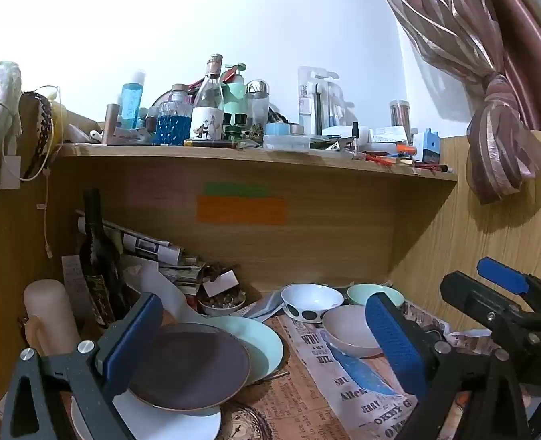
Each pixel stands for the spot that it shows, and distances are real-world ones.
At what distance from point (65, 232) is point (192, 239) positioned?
27.8 centimetres

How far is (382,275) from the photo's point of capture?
25.00 inches

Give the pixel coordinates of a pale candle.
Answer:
(51, 313)

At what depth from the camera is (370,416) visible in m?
0.225

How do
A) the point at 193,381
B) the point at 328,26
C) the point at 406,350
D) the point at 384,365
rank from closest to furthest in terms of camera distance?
the point at 406,350
the point at 193,381
the point at 384,365
the point at 328,26

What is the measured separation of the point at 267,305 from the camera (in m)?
0.510

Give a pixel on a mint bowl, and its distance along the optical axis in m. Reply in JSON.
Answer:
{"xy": [361, 292], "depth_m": 0.573}

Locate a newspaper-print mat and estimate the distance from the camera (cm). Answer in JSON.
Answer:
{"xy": [305, 417], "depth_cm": 23.5}

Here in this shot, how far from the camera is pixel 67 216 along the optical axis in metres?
0.335

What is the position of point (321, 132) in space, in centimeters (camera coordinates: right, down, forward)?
(10.8, -18.3, 48.5)

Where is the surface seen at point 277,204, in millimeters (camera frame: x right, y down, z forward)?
(16, -34, 546)

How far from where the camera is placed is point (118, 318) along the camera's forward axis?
0.306 meters

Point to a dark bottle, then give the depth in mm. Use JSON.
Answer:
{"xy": [98, 256], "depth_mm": 290}

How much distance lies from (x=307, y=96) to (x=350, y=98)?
151 mm

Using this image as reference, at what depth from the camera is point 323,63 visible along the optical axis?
20.50 inches

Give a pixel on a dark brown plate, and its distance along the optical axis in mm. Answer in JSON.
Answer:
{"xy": [188, 365], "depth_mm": 296}

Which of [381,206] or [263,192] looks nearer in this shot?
[263,192]

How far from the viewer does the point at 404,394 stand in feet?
0.829

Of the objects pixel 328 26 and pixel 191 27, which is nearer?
pixel 191 27

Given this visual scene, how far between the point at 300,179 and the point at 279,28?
1.309 feet

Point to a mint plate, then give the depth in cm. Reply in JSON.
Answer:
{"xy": [260, 341], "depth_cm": 40.0}

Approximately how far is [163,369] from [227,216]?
339 millimetres

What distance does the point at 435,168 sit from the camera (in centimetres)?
37.9
